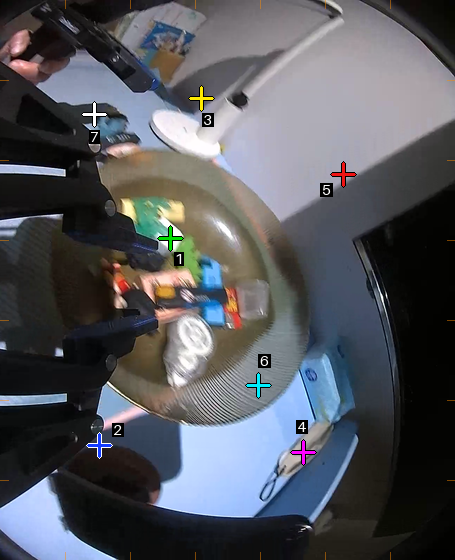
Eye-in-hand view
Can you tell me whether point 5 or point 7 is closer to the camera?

point 7

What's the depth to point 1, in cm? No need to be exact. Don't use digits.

twenty-two centimetres

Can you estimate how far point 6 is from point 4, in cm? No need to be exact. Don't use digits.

twenty-two centimetres

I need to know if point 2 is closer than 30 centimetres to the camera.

yep

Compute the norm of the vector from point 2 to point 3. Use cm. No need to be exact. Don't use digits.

seventy centimetres

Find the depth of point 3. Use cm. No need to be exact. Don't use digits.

forty-two centimetres

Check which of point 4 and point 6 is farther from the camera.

point 4

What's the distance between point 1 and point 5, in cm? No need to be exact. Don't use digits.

twenty-nine centimetres

